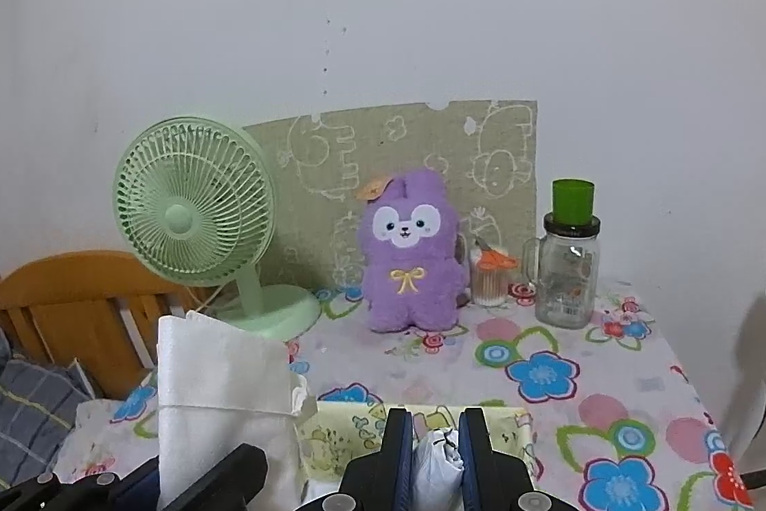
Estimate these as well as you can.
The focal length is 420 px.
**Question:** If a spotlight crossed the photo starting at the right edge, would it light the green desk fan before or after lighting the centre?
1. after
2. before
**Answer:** 1

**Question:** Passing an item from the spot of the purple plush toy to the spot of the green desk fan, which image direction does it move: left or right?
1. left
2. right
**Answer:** 1

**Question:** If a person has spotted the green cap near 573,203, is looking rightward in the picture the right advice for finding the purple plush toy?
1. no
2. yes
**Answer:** 1

